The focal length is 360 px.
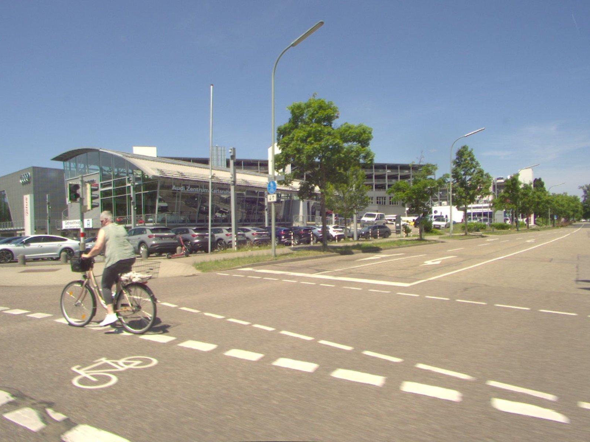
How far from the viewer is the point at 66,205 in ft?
191

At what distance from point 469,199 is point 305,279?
3183 centimetres

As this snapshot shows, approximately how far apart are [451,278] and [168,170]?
103 feet

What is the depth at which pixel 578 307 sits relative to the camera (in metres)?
7.11

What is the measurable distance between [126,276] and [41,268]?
1115cm

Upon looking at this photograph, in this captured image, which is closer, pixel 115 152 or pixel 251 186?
pixel 115 152

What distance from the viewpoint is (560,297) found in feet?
26.2

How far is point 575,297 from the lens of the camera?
7.93 metres

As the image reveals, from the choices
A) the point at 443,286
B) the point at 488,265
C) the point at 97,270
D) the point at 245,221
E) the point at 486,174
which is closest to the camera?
the point at 97,270

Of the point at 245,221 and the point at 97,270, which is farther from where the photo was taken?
the point at 245,221

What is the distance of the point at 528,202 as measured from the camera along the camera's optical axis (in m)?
59.2

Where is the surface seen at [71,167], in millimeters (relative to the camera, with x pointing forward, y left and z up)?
(47226, 30024, 6999)

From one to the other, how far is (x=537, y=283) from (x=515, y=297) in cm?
254

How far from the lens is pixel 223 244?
2286 cm

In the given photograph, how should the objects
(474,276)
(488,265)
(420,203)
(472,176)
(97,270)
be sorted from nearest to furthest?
(97,270) → (474,276) → (488,265) → (420,203) → (472,176)

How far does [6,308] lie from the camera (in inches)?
269

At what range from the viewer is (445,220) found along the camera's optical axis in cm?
5296

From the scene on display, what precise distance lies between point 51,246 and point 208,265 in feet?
35.5

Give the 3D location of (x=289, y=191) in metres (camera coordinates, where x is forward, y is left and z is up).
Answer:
(53.44, 0.85, 4.13)

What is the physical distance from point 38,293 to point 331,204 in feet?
76.5

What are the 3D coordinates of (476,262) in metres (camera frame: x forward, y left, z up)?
(15.17, -7.37, -1.65)

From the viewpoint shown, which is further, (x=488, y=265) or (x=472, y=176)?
(x=472, y=176)

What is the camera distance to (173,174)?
123 feet
